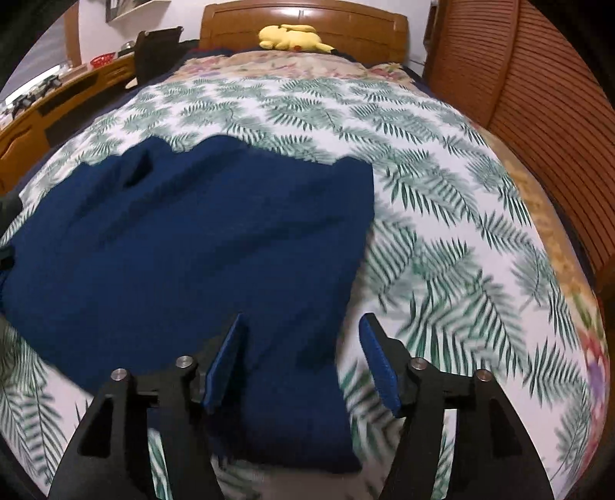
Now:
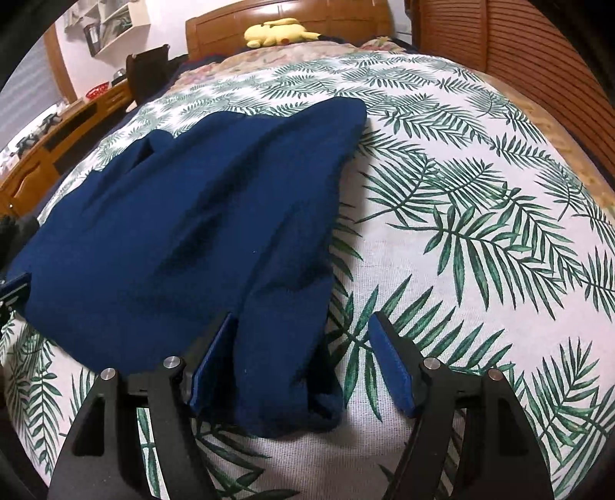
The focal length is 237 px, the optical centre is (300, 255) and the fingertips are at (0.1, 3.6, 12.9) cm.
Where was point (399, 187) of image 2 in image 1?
[386, 270]
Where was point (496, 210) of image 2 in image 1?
[465, 299]
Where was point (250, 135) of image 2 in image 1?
[253, 182]
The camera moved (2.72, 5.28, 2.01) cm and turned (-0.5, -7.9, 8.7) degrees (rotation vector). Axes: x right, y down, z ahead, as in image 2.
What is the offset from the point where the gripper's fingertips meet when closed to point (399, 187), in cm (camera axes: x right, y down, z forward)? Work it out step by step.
Match in image 1: (386, 270)
Lens distortion: too large to triangulate
Depth ≈ 17.5 cm
Right of the camera ≈ 8.1 cm
Down from the camera ≈ -5.5 cm
From the fingertips = (right, down, depth) − fingertips = (8.1, -5.5, 17.5) − (0.1, 3.6, 12.9) = (8.0, -9.1, 4.6) cm
Between the fingers? no
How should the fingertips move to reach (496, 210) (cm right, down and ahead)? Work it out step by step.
Match in image 1: (465, 299)
Lens distortion: too large to triangulate
Depth ≈ 14.4 cm
Right of the camera ≈ 16.3 cm
Down from the camera ≈ -3.8 cm
From the fingertips = (right, down, depth) − fingertips = (16.3, -3.8, 14.4) − (0.1, 3.6, 12.9) = (16.2, -7.4, 1.5) cm
Between the fingers? no
